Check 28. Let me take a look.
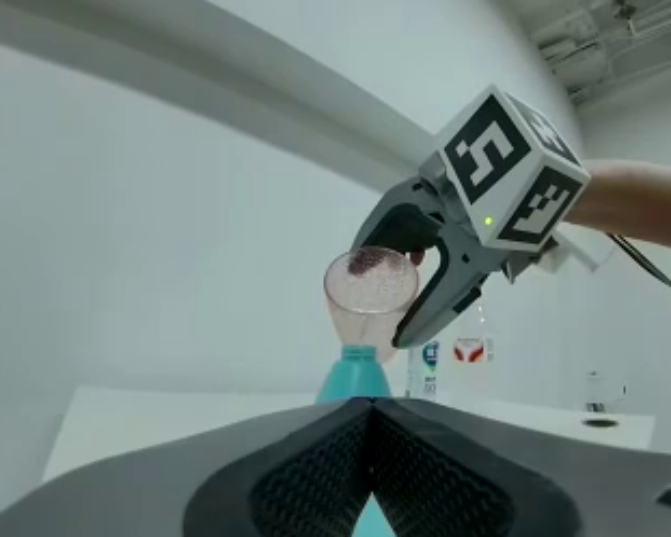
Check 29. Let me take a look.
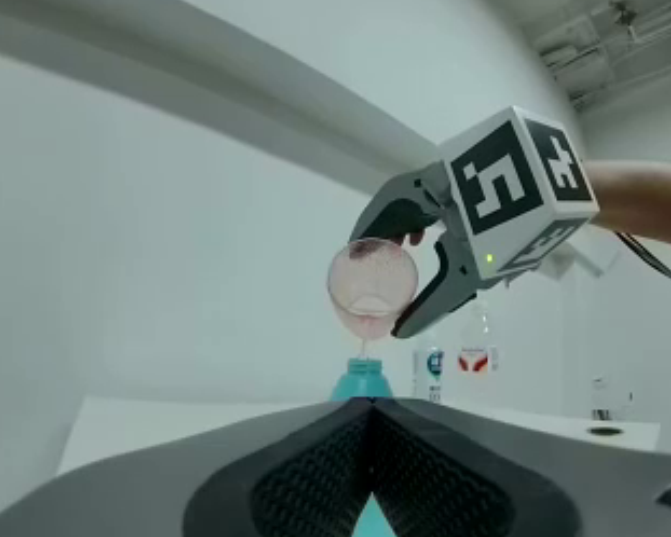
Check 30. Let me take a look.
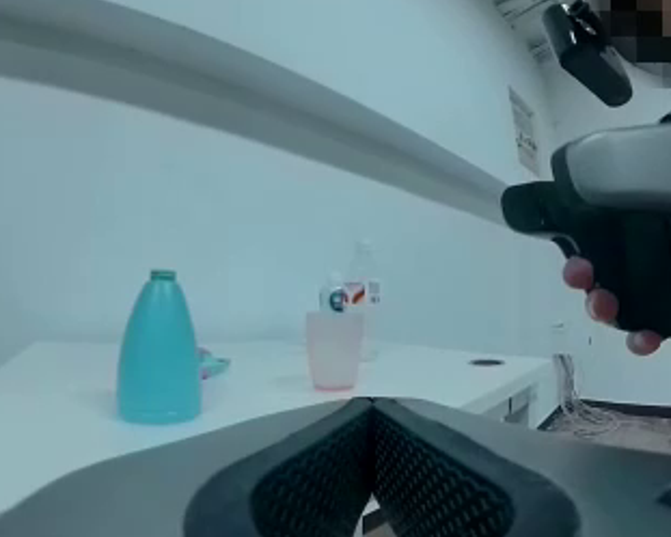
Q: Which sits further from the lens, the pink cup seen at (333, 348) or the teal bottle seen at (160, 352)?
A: the pink cup
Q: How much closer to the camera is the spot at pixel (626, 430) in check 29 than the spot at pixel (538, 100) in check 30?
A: 171 cm
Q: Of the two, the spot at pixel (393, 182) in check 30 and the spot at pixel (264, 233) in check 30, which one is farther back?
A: the spot at pixel (393, 182) in check 30
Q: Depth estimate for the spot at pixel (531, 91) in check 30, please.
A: approx. 208 cm
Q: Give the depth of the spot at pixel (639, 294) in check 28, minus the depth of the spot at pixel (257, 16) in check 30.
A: 104 cm
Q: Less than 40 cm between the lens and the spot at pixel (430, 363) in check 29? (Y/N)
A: N
